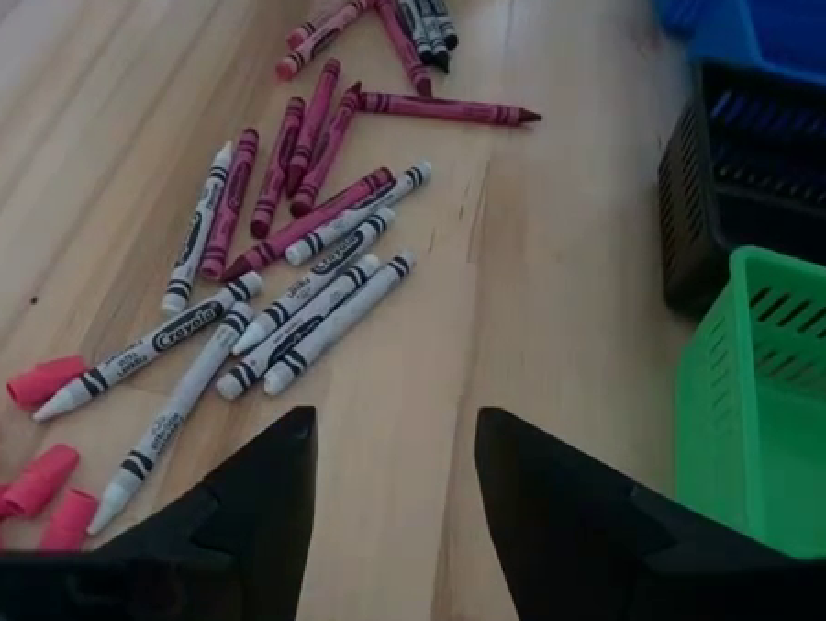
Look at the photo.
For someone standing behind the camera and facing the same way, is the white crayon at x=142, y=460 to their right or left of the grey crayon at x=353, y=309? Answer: Left.
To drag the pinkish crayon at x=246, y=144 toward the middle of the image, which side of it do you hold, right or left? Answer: Right.
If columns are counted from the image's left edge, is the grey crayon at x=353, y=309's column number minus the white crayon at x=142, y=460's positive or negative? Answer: Positive.
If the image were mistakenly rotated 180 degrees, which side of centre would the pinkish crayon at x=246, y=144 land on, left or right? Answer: Right.
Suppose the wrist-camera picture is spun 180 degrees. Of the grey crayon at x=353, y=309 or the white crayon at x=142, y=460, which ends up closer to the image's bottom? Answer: The grey crayon.
